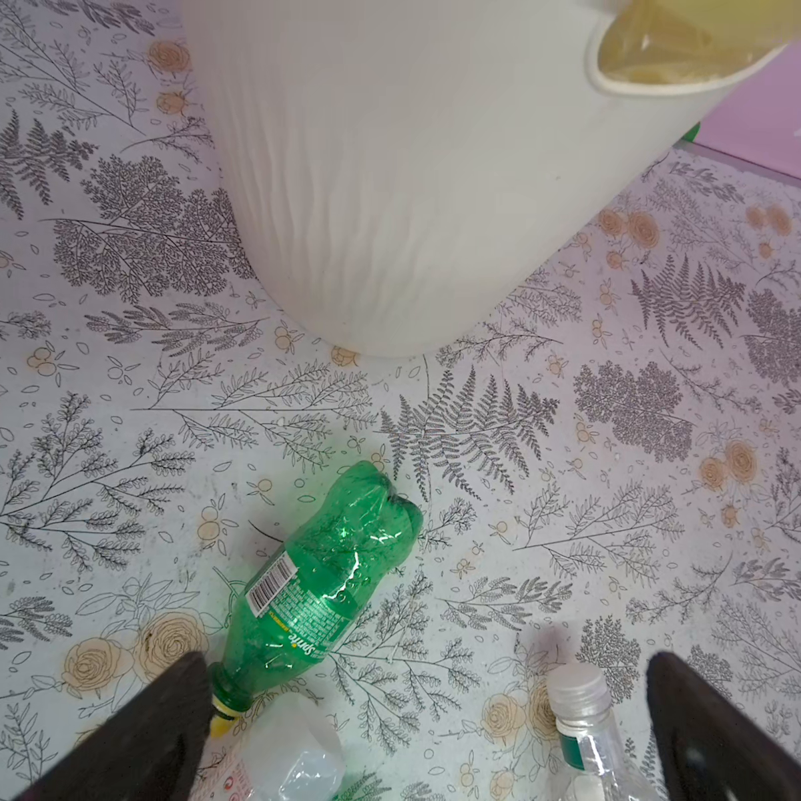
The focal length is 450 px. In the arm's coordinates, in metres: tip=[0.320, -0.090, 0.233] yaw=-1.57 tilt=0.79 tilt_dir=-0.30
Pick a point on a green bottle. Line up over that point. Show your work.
Green bottle: at (315, 582)
Where the gripper would land: (342, 605)
Error right in the image: about -0.016 m
Error up in the image: about 0.012 m
Image right, in the arm's axes = (cos(yaw), sin(yaw)) = (cos(-1.57), sin(-1.57)) = (0.001, -1.000)
Image up, in the arm's axes = (-sin(yaw), cos(yaw)) = (1.000, 0.001)
Move = error right * image right + error up * image up = -0.016 * (0.001, -1.000) + 0.012 * (1.000, 0.001) = (0.012, 0.016) m
New position = tip + move = (0.320, -0.090) + (0.012, 0.016) = (0.332, -0.074) m
Distance to move = sqrt(0.012^2 + 0.016^2) = 0.02000 m
Already lined up (within 0.02 m)? 0.02000 >= 0.02, so no
